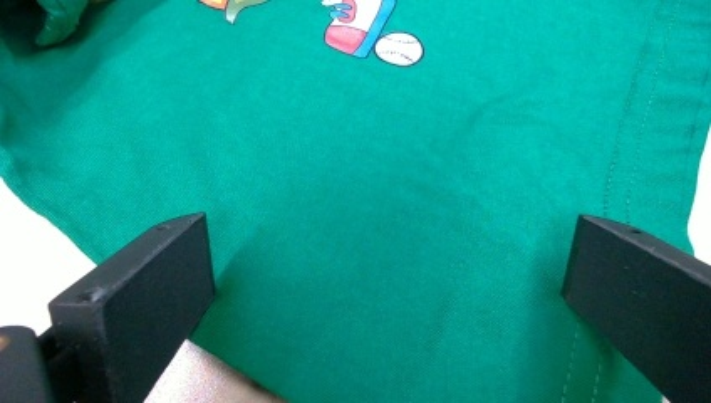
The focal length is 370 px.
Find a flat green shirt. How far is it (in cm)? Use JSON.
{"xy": [403, 209], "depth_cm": 9.8}
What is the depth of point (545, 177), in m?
0.102
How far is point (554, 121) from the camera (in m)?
0.110
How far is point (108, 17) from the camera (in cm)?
13.3
